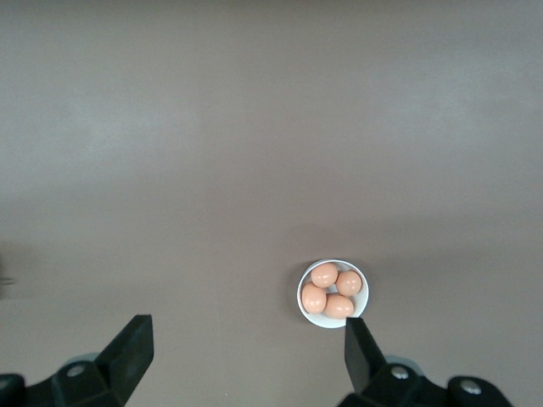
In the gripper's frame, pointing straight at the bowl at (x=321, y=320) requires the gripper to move down.
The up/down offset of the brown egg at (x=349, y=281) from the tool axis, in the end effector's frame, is 11.2 cm down.
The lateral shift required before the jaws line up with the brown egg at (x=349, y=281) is 14.1 cm right.
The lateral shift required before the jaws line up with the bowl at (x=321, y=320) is 9.5 cm right.
